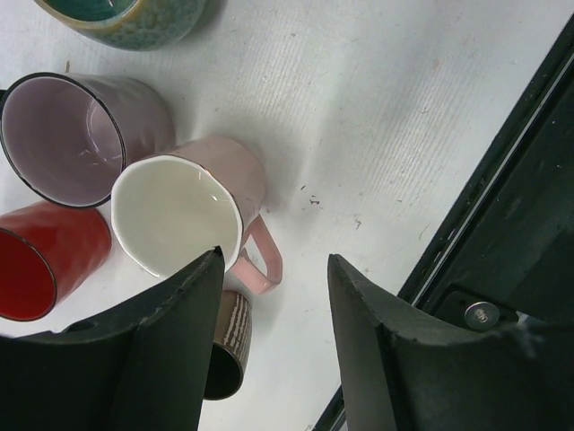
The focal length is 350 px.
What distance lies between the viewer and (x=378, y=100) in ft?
0.888

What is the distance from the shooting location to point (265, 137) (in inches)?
11.56

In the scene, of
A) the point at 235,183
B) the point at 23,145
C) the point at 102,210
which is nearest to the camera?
the point at 235,183

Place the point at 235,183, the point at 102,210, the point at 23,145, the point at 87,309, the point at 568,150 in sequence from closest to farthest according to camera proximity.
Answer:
the point at 235,183, the point at 23,145, the point at 568,150, the point at 102,210, the point at 87,309

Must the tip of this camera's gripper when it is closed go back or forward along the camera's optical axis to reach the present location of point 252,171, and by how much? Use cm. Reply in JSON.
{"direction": "forward", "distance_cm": 11.9}

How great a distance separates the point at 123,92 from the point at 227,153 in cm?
8.6

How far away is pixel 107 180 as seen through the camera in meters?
0.288

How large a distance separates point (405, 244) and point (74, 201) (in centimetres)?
26.7

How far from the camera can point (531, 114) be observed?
261 mm

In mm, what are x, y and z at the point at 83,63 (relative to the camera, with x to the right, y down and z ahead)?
(-168, -130, 291)

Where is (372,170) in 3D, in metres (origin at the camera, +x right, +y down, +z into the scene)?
(0.072, -0.041, 0.292)

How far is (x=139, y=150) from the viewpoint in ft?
0.793

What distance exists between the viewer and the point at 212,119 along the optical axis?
29.4 cm

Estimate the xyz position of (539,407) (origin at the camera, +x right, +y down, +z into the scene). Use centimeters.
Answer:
(2.2, 1.6, 3.0)

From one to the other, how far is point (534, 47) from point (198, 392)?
11.75 inches

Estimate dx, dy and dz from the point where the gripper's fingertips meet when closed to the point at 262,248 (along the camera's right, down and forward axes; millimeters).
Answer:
(-12, 5, 119)

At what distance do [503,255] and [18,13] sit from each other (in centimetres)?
45.1

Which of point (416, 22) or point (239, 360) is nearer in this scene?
point (416, 22)

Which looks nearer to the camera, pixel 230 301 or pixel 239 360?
pixel 239 360

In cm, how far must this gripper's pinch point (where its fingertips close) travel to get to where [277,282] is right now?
9.3

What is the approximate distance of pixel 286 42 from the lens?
0.264m

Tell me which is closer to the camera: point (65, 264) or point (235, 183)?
point (235, 183)

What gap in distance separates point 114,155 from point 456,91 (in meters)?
0.288

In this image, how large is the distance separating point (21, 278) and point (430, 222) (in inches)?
14.70

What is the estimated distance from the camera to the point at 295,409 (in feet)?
1.340

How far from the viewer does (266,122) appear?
28.9 centimetres

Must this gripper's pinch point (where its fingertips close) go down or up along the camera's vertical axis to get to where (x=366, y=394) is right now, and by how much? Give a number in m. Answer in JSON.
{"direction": "down", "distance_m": 0.022}
